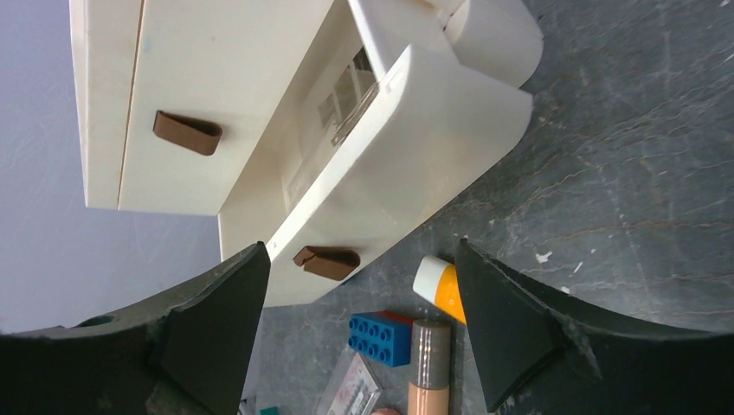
Depth of the spot at (x=486, y=60) from the viewer?
A) 23 cm B) 14 cm C) 9 cm

A

Depth of the spot at (x=226, y=110) from the viewer?
A) 10 cm B) 22 cm C) 49 cm

B

Depth of the spot at (x=421, y=129) from the viewer?
A) 8 cm B) 15 cm

B

